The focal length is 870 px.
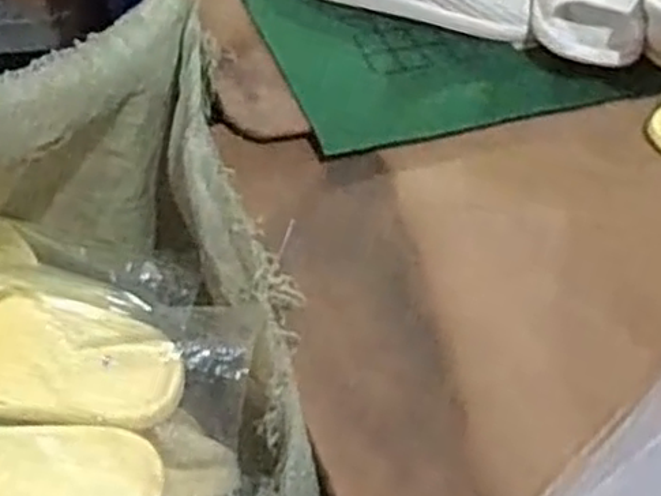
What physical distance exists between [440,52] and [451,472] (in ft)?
1.331

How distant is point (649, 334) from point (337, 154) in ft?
0.924

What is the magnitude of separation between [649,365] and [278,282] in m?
0.271

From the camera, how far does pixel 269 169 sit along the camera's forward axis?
28.61 inches

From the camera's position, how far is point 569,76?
0.833 metres

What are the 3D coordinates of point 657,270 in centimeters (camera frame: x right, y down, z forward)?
(25.9, 1.8, 70.9)

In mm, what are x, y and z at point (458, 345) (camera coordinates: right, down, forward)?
(93, 71, 643)

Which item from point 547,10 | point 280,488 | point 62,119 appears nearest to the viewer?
point 280,488

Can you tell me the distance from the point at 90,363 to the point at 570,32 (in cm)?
52.2

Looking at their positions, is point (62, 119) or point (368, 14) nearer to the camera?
point (62, 119)

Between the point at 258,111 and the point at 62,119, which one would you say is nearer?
the point at 62,119

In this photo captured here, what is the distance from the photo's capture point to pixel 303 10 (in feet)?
2.724

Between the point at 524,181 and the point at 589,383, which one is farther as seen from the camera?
the point at 524,181

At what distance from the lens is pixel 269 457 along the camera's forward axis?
597 mm

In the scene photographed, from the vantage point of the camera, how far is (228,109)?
74.4 cm

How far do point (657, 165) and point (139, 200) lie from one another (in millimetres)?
464

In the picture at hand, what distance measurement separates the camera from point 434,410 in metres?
0.610

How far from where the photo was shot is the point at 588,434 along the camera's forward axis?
0.593 m

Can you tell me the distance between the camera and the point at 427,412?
23.98 inches

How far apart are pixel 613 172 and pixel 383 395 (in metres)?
0.309

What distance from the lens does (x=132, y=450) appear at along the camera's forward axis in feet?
1.894

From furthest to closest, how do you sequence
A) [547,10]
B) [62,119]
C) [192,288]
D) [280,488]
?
[547,10] → [192,288] → [62,119] → [280,488]

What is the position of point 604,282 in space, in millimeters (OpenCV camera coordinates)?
(214, 27, 694)
